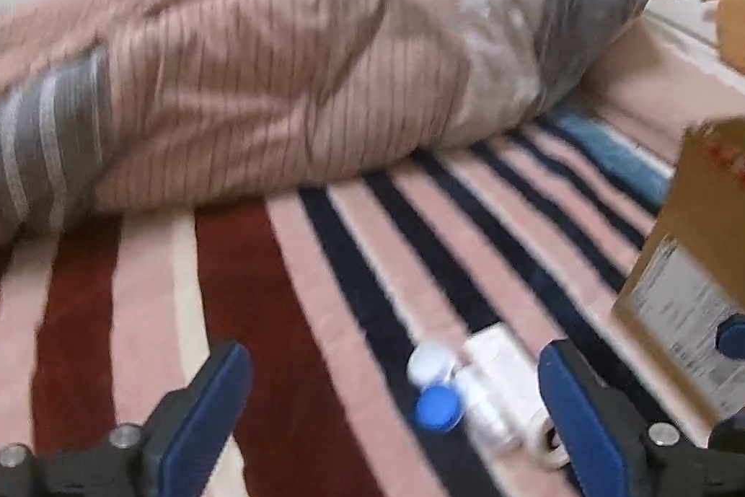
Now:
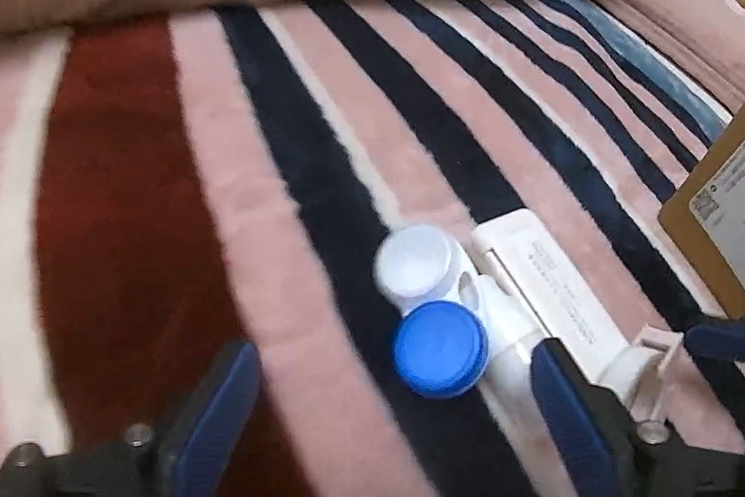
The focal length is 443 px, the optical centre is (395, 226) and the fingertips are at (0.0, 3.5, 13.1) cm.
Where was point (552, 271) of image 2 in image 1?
[510, 362]
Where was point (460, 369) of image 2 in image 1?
[447, 418]
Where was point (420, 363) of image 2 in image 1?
[428, 415]
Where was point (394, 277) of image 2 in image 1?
[416, 373]
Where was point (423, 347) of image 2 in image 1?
[430, 408]
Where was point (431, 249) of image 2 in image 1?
[435, 356]
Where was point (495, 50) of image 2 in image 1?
[496, 199]
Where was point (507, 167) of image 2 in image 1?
[493, 296]
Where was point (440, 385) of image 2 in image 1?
[438, 425]
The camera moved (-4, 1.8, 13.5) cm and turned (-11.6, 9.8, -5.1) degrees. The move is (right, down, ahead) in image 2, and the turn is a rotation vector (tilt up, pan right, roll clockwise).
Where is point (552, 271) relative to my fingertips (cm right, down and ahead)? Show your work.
In image 1: (510, 362)
Lens distortion: small
With the camera's turn undone = (510, 362) rotated by (11.6, -9.8, 5.1) degrees = (421, 272)
Shift in x = 421 − 552 = -131 px
Pixels from centre = 421 − 395 = 26 px
Depth = (focal length × move right − pixels from centre × move ahead) ÷ shift = (443 × (-4) − 26 × 13.5) ÷ (-131) = (-1772 − 351) ÷ (-131) = -2123 ÷ (-131) = 16.2 cm
Right of the camera ≈ 6.1 cm
Down from the camera ≈ 1.7 cm
Offset = (right, down, depth) − fingertips = (6.1, 1.7, 16.2) − (0.0, 3.5, 13.1) = (6.1, -1.8, 3.1) cm
Between the fingers? no
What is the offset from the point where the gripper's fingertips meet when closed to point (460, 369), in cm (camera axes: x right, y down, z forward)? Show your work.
In image 1: (447, 418)
Lens distortion: small
With the camera's turn undone = (447, 418) rotated by (11.6, -9.8, 5.1) degrees = (358, 319)
Shift in x = 358 − 460 = -102 px
Pixels from centre = 358 − 395 = -37 px
Depth = (focal length × move right − pixels from centre × move ahead) ÷ shift = (443 × (-4) − (-37) × 13.5) ÷ (-102) = (-1772 − (-499.5)) ÷ (-102) = -1272.5 ÷ (-102) = 12.5 cm
Right of the camera ≈ 1.9 cm
Down from the camera ≈ 4.2 cm
Offset = (right, down, depth) − fingertips = (1.9, 4.2, 12.5) − (0.0, 3.5, 13.1) = (1.9, 0.7, -0.6) cm
Between the fingers? yes
